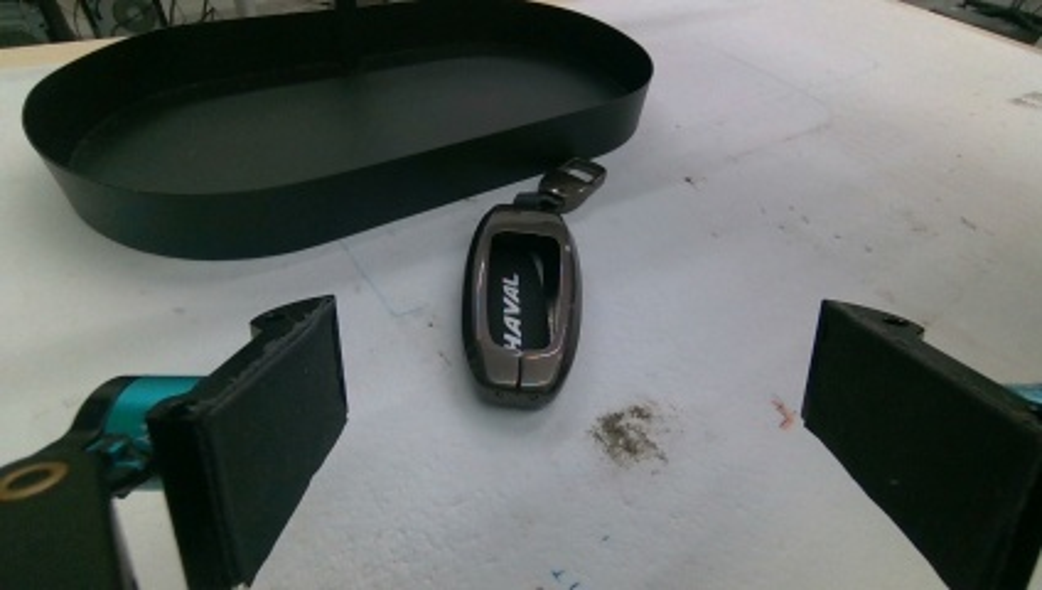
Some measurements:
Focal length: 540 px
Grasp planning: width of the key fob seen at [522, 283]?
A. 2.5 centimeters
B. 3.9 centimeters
B
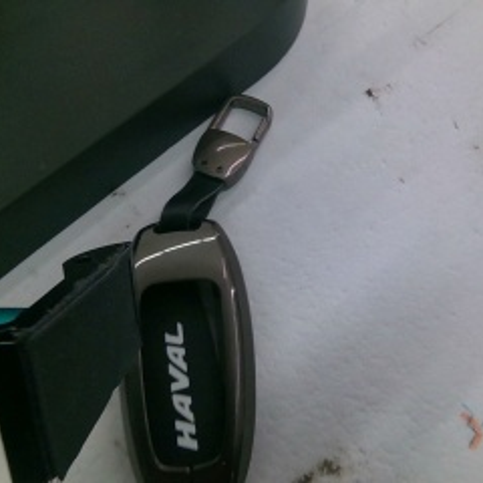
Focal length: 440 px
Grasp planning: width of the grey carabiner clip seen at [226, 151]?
2.1 centimeters
